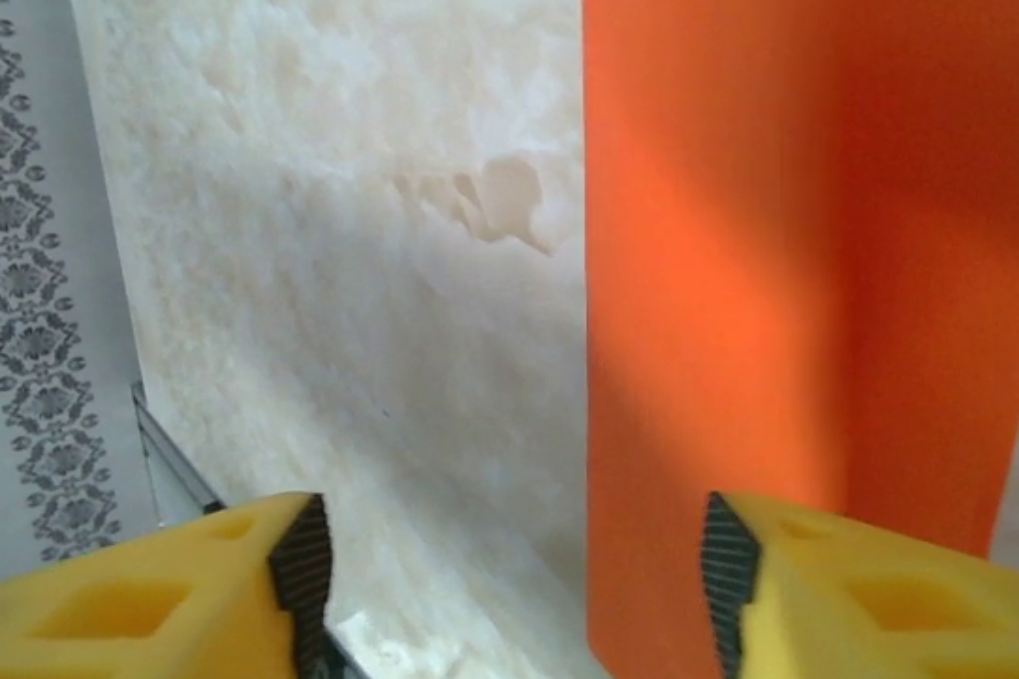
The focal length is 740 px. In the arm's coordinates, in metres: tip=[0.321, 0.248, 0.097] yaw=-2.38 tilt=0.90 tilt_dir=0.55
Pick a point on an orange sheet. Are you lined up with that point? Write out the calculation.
Orange sheet: pixel (833, 155)
Where the gripper would land if lowered straight down: (845, 351)
Offset right in the picture ≈ -0.005 m
Offset up in the picture ≈ 0.038 m
Picture right, in the arm's axes = (cos(yaw), sin(yaw)) = (cos(-2.38), sin(-2.38)) = (-0.724, -0.690)
Picture up, in the arm's axes = (-sin(yaw), cos(yaw)) = (0.690, -0.724)
Move = offset right × picture right + offset up × picture up = -0.005 × (-0.724, -0.690) + 0.038 × (0.690, -0.724) = (0.030, -0.024) m
Goal = tip + move = (0.321, 0.248) + (0.030, -0.024) = (0.351, 0.224) m
Distance to move = √(0.030² + (-0.024)²) = 0.038 m
Lined up (within 0.02 m)? 0.038 ≥ 0.02, so no
